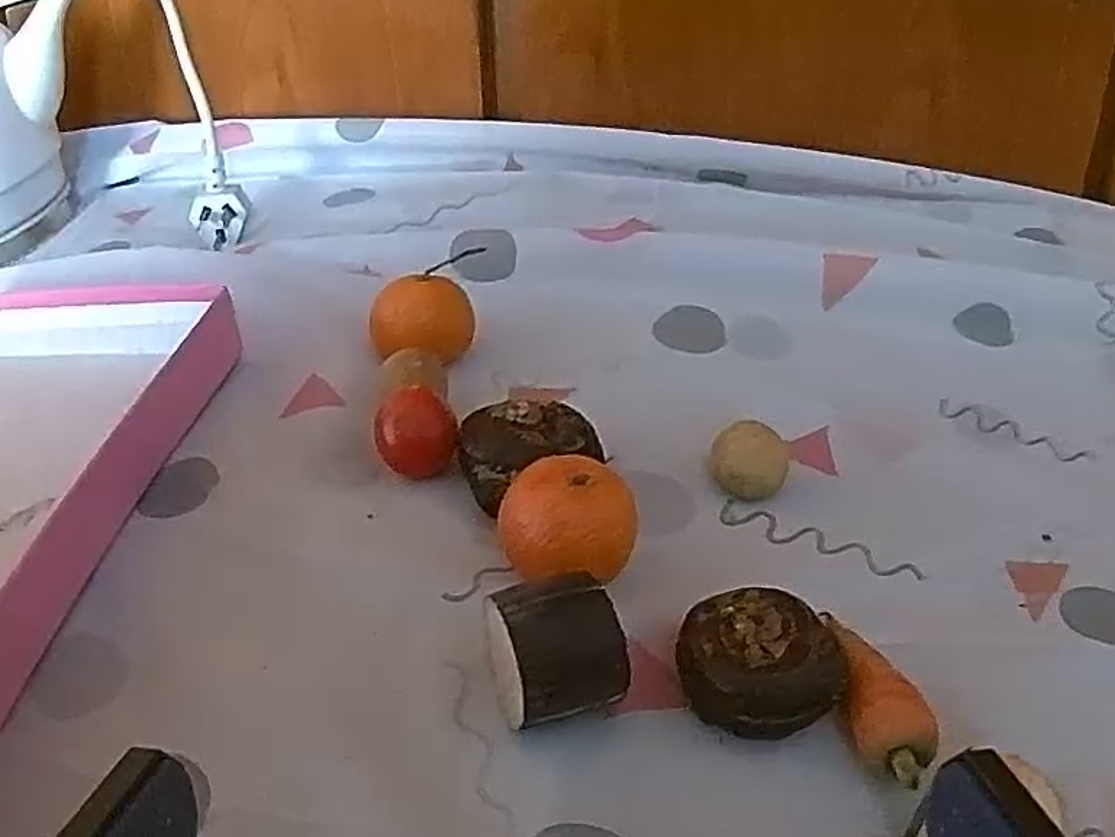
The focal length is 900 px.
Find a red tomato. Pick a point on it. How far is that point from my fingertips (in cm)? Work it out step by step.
Where the fingertips would meet: at (564, 734), depth: about 12.9 cm
Red tomato: at (413, 428), depth: about 27.9 cm
Forward = object depth - fingertip depth = 27.9 - 12.9 = 15.0 cm
Right of the fingertips: about -4.6 cm
Down from the fingertips: about -5.5 cm
Distance = sqrt(forward^2 + right^2 + down^2) = sqrt(15.0^2 + (-4.6)^2 + (-5.5)^2) = 16.6 cm
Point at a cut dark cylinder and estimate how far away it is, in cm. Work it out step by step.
Location: (558, 644)
Edges: (541, 581), (572, 715)
Span in the image = sqrt((572 - 541)^2 + (715 - 581)^2) = 138 px
True span: about 3.2 cm
Depth = focal length * true span / span in the image = 900 * 3.2 / 138 = 20.9 cm
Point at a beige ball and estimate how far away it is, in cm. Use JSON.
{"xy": [751, 454], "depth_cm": 27.9}
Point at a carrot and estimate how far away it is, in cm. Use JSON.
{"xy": [888, 723], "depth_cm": 19.6}
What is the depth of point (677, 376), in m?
0.341
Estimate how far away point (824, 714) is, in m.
0.208
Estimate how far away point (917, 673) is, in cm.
22.8
